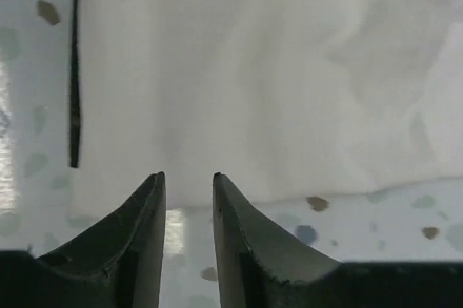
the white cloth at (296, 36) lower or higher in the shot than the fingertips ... higher
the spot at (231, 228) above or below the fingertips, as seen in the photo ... below
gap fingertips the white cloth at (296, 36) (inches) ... 4.9
